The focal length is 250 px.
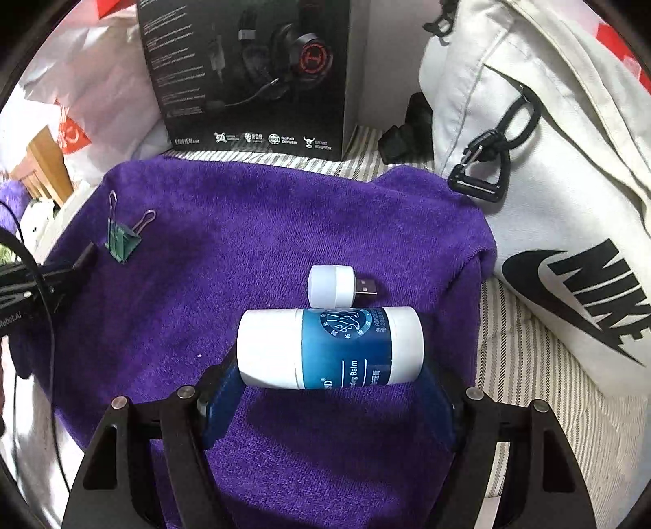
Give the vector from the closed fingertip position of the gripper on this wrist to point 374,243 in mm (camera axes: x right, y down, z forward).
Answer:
(25, -56, 20)

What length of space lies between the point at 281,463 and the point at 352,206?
0.15 meters

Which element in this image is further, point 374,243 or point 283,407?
point 374,243

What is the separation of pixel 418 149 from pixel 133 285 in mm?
272

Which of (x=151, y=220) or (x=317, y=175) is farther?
(x=151, y=220)

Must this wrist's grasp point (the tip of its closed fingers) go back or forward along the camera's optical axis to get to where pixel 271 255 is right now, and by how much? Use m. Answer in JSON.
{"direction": "forward", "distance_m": 0.023}

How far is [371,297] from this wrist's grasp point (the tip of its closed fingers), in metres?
0.03

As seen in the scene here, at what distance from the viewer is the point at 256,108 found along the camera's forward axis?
0.587 ft

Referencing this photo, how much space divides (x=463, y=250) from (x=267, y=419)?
131 mm

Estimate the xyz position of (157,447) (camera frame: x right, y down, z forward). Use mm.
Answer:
(-97, 95, 90)

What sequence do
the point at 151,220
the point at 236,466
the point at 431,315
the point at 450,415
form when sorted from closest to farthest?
the point at 450,415 → the point at 236,466 → the point at 431,315 → the point at 151,220

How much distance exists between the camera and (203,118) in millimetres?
192

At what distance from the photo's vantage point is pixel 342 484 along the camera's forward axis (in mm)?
89

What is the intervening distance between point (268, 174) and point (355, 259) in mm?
79

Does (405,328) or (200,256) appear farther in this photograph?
(200,256)

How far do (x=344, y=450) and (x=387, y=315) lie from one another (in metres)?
0.07

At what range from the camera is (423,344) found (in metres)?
0.09

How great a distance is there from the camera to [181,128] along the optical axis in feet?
0.67

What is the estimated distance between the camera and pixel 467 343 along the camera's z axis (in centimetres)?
9.6

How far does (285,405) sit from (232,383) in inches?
1.44

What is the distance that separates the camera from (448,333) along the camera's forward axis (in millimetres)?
110

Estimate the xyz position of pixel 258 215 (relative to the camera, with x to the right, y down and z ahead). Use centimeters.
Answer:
(-5.0, -4.2, 16.4)

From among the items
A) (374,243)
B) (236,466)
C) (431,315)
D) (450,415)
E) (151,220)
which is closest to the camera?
(450,415)

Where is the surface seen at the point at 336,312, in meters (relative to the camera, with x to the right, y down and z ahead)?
(0.002, 0.015, 0.103)

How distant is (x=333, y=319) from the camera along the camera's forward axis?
0.10m

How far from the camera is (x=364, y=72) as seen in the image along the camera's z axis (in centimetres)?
20.1

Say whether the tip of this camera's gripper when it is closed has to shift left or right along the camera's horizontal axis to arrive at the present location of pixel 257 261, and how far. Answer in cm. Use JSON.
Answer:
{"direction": "left", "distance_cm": 4.7}
